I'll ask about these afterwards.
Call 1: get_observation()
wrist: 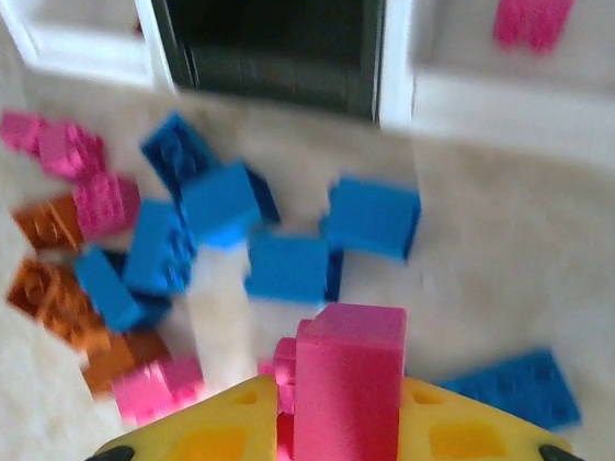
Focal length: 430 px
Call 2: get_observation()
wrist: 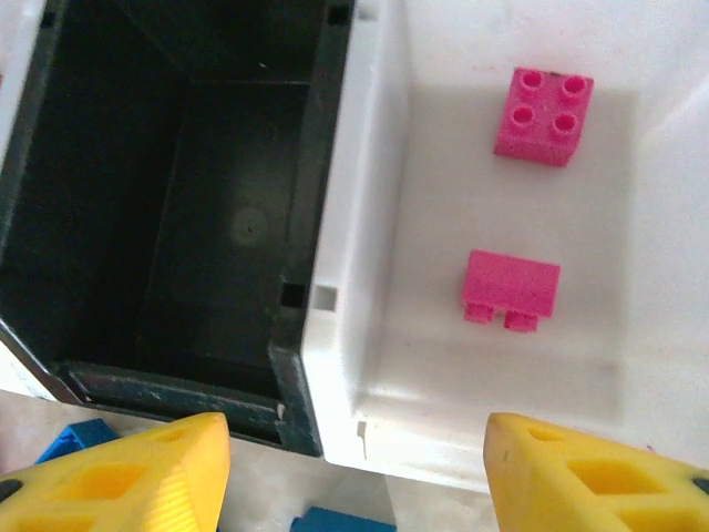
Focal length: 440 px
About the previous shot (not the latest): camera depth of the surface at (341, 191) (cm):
20.4
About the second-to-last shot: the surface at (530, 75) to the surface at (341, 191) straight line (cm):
11.5
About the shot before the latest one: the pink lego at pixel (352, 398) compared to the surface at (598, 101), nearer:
pink lego at pixel (352, 398)
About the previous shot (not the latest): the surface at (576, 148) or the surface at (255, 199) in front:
surface at (576, 148)
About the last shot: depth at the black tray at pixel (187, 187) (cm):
22.4
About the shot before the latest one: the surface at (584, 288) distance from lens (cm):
19.2
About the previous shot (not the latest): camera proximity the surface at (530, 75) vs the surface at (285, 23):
surface at (530, 75)
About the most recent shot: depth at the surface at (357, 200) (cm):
12.4
